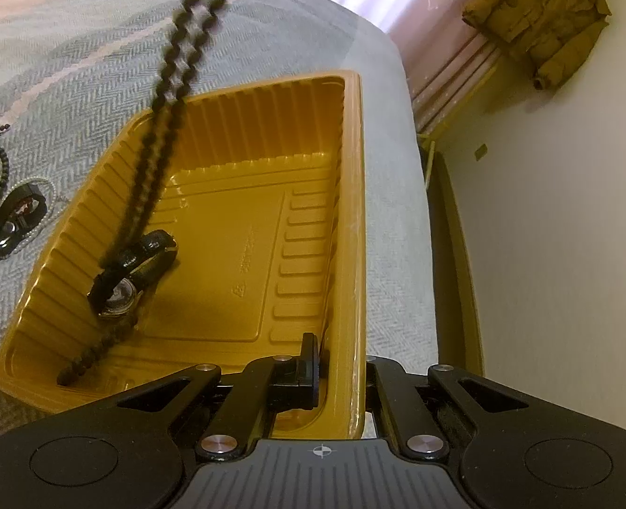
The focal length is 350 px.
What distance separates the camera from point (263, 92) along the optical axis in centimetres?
24.4

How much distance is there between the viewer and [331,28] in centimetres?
83.8

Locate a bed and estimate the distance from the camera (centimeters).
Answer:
(87, 74), 33.8 centimeters

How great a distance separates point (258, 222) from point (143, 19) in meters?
0.53

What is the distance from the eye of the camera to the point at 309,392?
9.1 centimetres

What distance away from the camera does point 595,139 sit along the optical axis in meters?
1.02

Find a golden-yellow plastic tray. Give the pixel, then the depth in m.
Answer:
(238, 225), 0.246 m

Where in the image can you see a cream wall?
[580,286]

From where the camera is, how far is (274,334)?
0.19 metres

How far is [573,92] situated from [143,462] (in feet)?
6.13

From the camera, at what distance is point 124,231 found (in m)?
0.24

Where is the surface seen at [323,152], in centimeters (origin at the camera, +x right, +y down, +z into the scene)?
(0.8, -8.1, 27.3)

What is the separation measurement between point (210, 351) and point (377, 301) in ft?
0.57

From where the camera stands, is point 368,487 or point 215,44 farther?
point 215,44

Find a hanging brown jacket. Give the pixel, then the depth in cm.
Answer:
(543, 18), 113.5 cm

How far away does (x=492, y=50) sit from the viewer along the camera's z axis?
4.784ft

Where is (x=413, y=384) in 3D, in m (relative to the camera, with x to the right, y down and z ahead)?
(0.026, 0.033, 0.083)

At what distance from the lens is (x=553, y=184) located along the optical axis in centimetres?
120.6

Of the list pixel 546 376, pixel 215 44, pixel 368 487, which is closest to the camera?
pixel 368 487

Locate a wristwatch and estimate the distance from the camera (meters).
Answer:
(127, 286), 0.221 meters

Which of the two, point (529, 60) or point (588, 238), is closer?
point (588, 238)

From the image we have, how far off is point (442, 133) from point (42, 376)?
2.14 m
